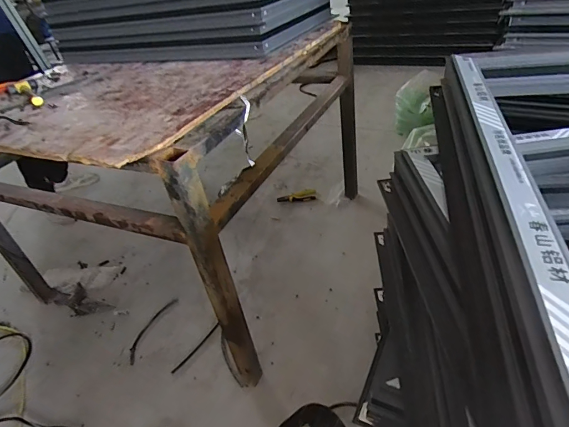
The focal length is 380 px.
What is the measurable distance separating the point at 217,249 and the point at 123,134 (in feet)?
0.96

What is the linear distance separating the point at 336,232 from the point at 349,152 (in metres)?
0.34

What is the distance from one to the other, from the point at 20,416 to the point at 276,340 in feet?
2.45

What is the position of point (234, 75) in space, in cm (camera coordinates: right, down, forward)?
(-12.1, -33.7, 92.4)

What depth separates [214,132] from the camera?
2.397 ft

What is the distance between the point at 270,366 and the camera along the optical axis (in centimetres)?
111.8

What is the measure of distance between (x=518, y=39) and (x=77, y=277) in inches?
62.99

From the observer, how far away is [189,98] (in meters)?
0.83

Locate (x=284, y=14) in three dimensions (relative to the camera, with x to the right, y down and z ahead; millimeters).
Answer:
(1, -556, 1056)

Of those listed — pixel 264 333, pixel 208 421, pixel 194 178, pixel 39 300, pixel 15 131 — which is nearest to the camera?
pixel 194 178

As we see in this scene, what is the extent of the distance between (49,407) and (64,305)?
39.1cm

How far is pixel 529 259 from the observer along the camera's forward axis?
0.962 ft

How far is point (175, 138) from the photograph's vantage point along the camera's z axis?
0.70 meters

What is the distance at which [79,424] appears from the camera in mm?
1040

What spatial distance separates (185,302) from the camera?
133.1 centimetres

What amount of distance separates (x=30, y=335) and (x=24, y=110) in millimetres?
801

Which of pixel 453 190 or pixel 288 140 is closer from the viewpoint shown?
pixel 453 190

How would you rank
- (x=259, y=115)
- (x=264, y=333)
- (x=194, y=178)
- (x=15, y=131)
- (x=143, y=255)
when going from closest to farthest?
(x=194, y=178)
(x=15, y=131)
(x=264, y=333)
(x=143, y=255)
(x=259, y=115)

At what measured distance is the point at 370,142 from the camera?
2.05 m

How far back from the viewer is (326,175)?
1819mm

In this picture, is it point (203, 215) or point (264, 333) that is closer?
point (203, 215)

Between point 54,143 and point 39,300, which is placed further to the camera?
point 39,300

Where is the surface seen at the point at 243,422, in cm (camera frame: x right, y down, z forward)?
(-10.8, 55.3, 100.2)
